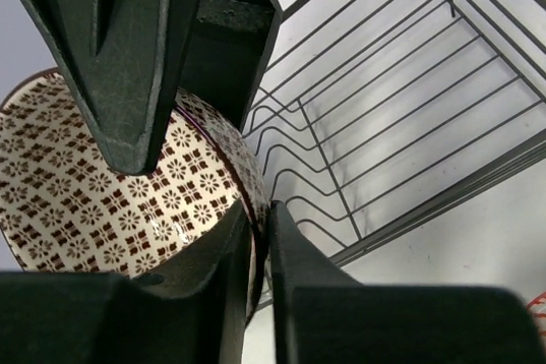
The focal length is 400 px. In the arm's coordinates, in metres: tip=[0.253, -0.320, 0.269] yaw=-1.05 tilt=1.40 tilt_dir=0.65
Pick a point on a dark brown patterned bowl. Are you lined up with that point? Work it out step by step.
Dark brown patterned bowl: pixel (71, 215)
Going straight down, the gripper lands at: (261, 208)
Error right in the picture ≈ -0.083 m
Error up in the picture ≈ 0.005 m
Picture right, in the arm's axes = (cos(yaw), sin(yaw)) = (cos(-1.05), sin(-1.05)) = (0.498, -0.867)
Picture up, in the arm's axes = (-sin(yaw), cos(yaw)) = (0.867, 0.498)
Move = error right · picture right + error up · picture up = -0.083 · (0.498, -0.867) + 0.005 · (0.867, 0.498) = (-0.037, 0.074) m
Target = tip + move = (0.253, -0.320) + (-0.037, 0.074) = (0.216, -0.246) m
Distance to move = √((-0.037)² + 0.074²) = 0.083 m
Lined up (within 0.02 m)? 0.083 ≥ 0.02, so no
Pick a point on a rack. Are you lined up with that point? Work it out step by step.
Rack: pixel (406, 100)
Going straight down, the gripper lands at: (261, 208)
Error right in the picture ≈ -0.007 m, after correcting for the viewing angle (in raw pixels, the point is right of the landing spot)
Error up in the picture ≈ 0.197 m
Picture right, in the arm's axes = (cos(yaw), sin(yaw)) = (cos(-1.05), sin(-1.05)) = (0.498, -0.867)
Picture up, in the arm's axes = (-sin(yaw), cos(yaw)) = (0.867, 0.498)
Move = error right · picture right + error up · picture up = -0.007 · (0.498, -0.867) + 0.197 · (0.867, 0.498) = (0.167, 0.104) m
Target = tip + move = (0.253, -0.320) + (0.167, 0.104) = (0.420, -0.216) m
Distance to move = √(0.167² + 0.104²) = 0.197 m
Lined up (within 0.02 m)? 0.197 ≥ 0.02, so no
